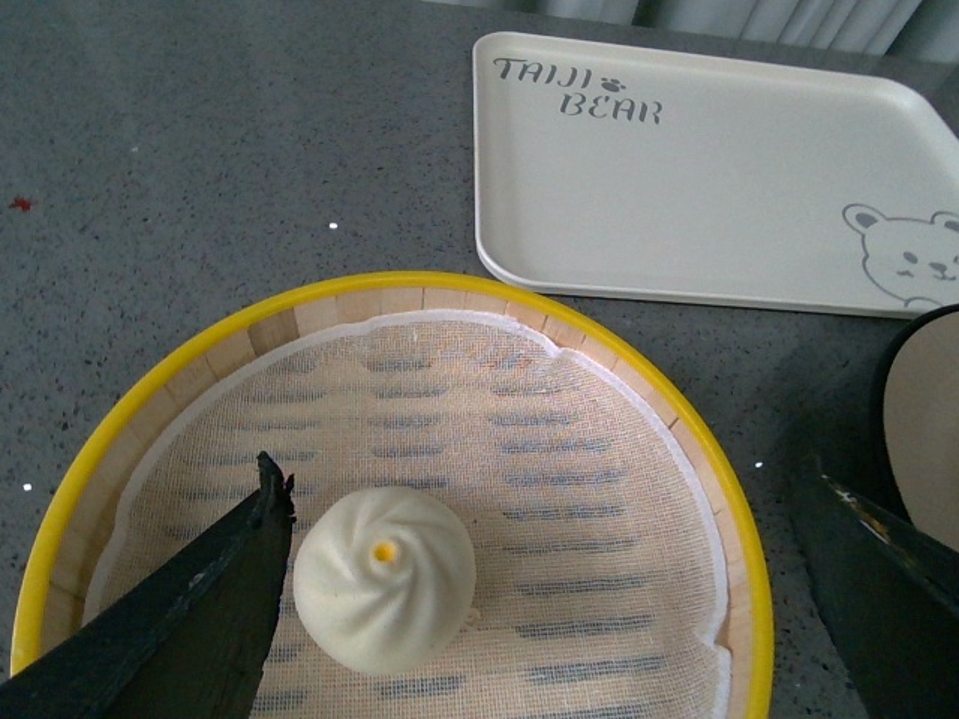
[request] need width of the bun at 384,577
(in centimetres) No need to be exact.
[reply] 6 centimetres
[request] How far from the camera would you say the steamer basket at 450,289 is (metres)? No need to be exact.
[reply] 0.24 metres
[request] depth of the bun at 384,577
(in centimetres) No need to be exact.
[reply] 17 centimetres
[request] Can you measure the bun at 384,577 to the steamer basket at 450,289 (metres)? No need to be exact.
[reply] 0.12 metres
